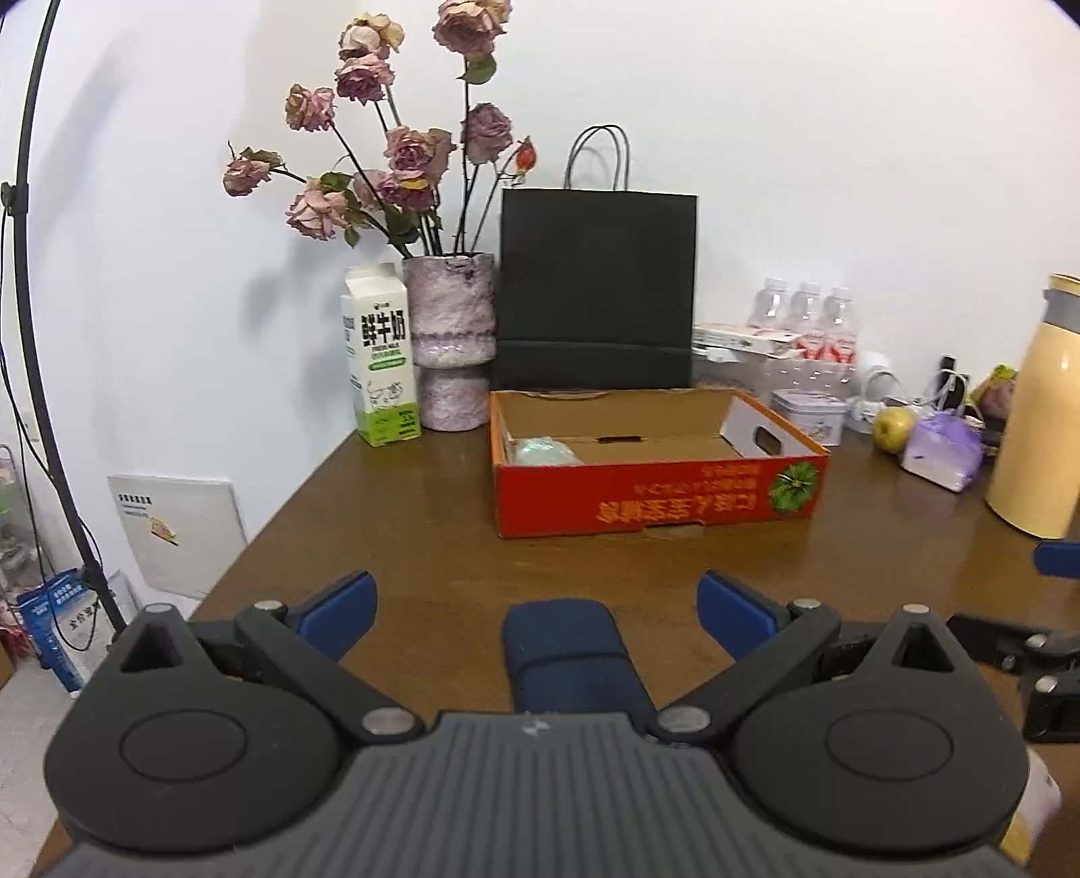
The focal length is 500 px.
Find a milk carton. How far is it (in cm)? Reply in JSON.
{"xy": [376, 303], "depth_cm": 58.2}
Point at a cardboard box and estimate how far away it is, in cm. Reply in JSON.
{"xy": [703, 437], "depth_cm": 66.2}
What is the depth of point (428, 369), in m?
0.668
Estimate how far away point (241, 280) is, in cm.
72.6
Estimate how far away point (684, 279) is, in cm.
59.2
